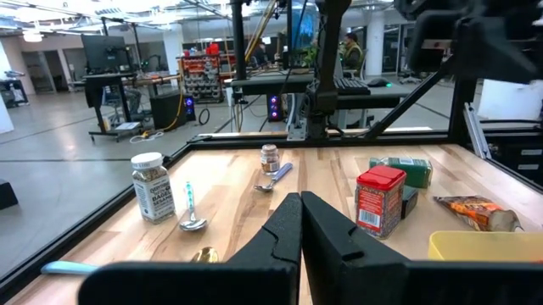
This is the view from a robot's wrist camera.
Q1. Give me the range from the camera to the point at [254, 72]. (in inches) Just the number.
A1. 56.1

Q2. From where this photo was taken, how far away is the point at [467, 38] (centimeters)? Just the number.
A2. 27.0

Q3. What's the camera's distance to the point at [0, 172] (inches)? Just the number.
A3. 124.1

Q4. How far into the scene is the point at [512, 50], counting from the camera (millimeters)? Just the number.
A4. 244

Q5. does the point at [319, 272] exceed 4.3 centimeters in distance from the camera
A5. Yes

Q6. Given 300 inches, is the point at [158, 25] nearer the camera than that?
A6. Yes

